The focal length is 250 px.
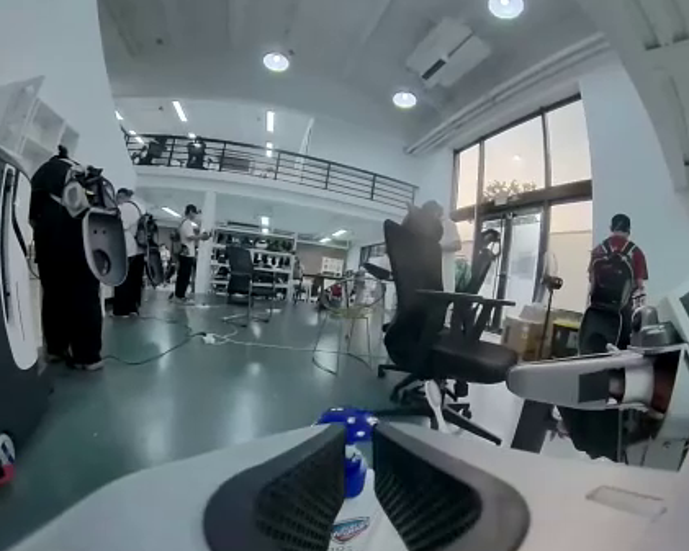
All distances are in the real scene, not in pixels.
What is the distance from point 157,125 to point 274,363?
24.362ft

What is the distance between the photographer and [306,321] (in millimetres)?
3598

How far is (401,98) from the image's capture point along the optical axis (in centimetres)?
470.1

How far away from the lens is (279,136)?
6114 millimetres

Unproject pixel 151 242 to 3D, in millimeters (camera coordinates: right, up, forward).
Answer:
(-2334, 447, 2601)

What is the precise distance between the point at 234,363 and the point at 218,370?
163mm

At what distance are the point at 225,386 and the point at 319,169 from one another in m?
5.595

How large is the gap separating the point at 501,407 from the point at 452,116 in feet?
18.576

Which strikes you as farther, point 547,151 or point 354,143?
point 354,143

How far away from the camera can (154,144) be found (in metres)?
4.699

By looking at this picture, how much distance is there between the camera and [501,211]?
4.292m

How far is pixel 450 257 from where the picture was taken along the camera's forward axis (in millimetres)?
2157

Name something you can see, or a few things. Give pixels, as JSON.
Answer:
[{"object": "blue-capped bottle", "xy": [349, 537]}]

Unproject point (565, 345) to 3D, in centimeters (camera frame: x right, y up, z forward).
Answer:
(279.7, -82.1, 239.6)

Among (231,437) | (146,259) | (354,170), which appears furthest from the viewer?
(354,170)

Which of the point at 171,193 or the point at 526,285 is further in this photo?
the point at 171,193

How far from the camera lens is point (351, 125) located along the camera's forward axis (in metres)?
5.706

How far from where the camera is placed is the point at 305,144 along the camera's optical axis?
5.881 m
